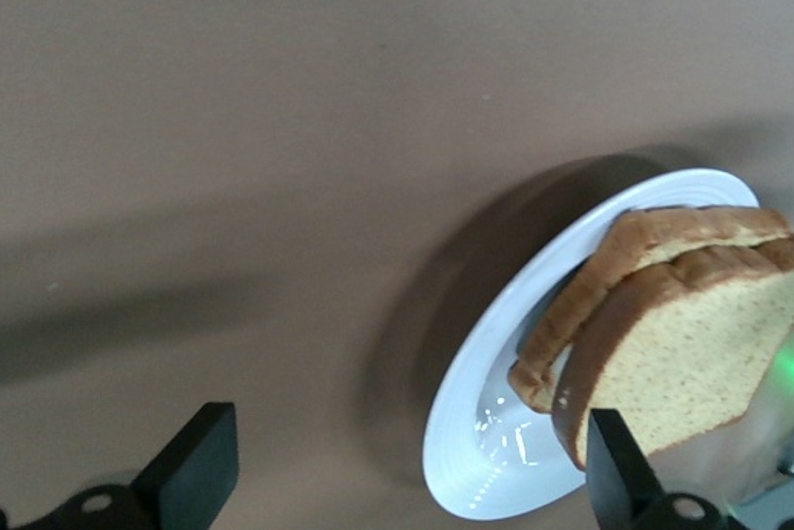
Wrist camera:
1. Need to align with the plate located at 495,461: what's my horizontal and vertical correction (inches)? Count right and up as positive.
[1.3, -3.1]
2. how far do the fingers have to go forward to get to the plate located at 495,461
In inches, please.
5.5
